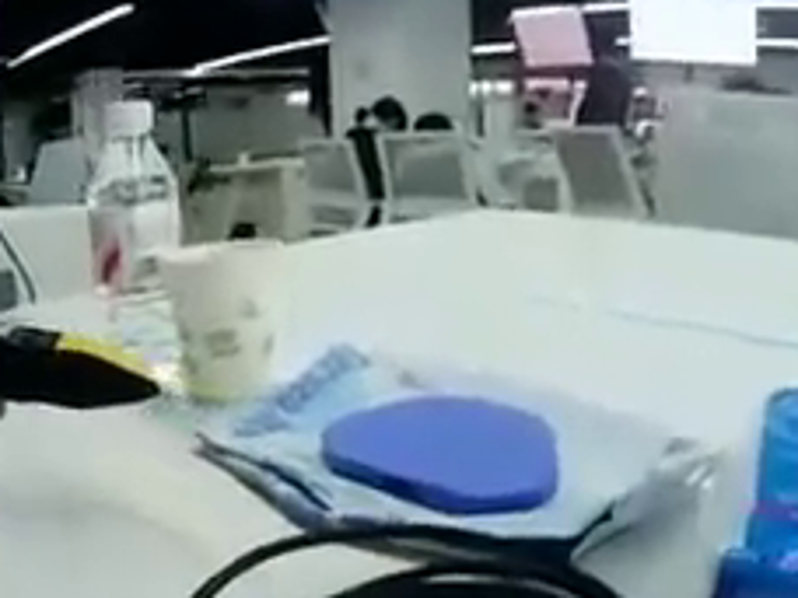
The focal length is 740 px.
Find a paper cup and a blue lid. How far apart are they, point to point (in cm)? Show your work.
Paper cup: pixel (218, 285), depth ≈ 38.1 cm
Blue lid: pixel (453, 452), depth ≈ 30.5 cm
Difference across the image ≈ 14.4 cm
Depth difference = 38.1 − 30.5 = 7.6 cm
Distance = √(difference across the image² + depth difference²) = √(14.4² + 7.6²) = 16.3 cm
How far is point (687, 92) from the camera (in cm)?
137.6
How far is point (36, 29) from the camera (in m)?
4.397
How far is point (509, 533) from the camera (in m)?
0.241
